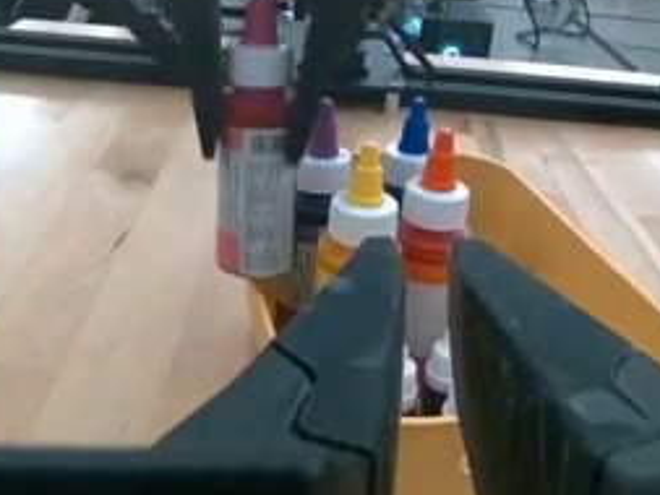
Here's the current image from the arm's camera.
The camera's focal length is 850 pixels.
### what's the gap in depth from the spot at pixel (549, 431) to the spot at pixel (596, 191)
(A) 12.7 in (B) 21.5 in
(B)

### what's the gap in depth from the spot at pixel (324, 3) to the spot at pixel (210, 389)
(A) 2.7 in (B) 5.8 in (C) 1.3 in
(A)

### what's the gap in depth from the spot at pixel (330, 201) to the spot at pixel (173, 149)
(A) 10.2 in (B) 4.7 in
(A)

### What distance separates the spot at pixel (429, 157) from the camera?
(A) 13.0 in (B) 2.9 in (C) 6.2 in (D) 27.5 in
(A)

